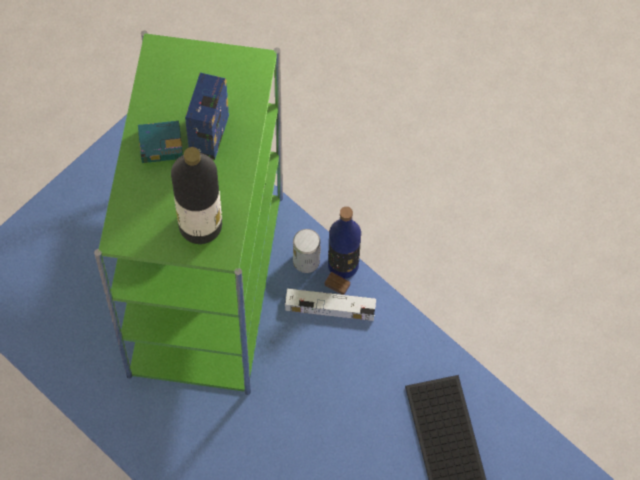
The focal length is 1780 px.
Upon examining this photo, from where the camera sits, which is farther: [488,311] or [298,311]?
[488,311]

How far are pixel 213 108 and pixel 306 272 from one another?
0.897m

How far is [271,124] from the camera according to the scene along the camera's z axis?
3940 millimetres

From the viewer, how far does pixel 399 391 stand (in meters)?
4.205

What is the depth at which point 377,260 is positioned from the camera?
5343 mm

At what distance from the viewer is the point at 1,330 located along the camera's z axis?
425.7cm

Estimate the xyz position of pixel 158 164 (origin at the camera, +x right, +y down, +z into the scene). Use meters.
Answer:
(-0.329, -0.154, 3.632)

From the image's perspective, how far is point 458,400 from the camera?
4181 mm

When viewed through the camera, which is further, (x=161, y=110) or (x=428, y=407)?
(x=428, y=407)

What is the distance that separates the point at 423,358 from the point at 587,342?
1140mm

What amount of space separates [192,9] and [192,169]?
2.461 m

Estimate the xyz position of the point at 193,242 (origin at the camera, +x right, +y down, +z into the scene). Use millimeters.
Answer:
(-252, 5, 3557)

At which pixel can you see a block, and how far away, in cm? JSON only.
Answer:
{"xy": [337, 283], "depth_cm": 429.6}

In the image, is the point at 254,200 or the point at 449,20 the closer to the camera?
the point at 254,200

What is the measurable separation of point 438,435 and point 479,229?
4.426ft

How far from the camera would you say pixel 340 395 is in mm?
4199

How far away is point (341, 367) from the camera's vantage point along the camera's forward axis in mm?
4228

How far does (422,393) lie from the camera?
4186mm
